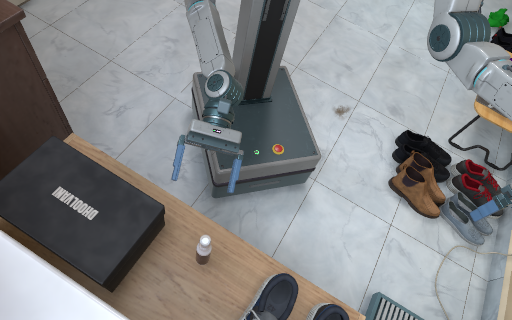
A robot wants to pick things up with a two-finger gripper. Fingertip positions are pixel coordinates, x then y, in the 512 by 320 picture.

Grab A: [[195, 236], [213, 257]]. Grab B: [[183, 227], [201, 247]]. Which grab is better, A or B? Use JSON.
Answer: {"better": "A", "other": "finger_hits_object"}

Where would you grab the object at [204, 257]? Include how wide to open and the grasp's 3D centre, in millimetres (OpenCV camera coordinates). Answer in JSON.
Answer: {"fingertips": [[193, 245], [215, 248]], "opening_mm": 47, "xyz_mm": [-109, 186, 762]}

